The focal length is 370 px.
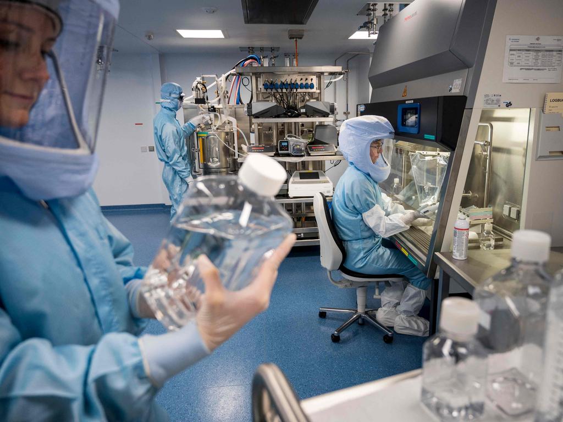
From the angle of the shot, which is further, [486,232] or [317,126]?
[317,126]

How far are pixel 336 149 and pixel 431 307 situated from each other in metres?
2.27

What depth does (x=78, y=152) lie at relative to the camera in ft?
2.54

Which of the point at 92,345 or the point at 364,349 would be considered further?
the point at 364,349

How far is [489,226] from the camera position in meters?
2.05

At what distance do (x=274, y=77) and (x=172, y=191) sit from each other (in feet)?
6.43

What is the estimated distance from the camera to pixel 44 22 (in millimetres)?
708

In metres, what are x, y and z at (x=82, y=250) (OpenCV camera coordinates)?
(-0.44, 0.09, 0.82)

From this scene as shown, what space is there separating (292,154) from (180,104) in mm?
1915

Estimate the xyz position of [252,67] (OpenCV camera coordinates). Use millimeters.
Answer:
(-311, -1519, 3914)

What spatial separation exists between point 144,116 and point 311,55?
303 cm

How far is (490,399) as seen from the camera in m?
0.65

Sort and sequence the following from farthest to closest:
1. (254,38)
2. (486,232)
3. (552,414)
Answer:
(254,38), (486,232), (552,414)

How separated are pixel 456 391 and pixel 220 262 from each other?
2.03 feet

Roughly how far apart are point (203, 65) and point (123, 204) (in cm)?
276

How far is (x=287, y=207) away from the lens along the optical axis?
14.0 ft

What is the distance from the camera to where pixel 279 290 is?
3395mm

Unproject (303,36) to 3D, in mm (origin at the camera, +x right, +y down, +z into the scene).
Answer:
(284, -2280, 4840)

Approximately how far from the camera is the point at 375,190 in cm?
259

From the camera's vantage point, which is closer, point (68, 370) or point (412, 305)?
point (68, 370)

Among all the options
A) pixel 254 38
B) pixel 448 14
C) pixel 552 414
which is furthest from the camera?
pixel 254 38

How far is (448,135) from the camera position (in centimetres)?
169

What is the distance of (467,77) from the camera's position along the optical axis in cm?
166
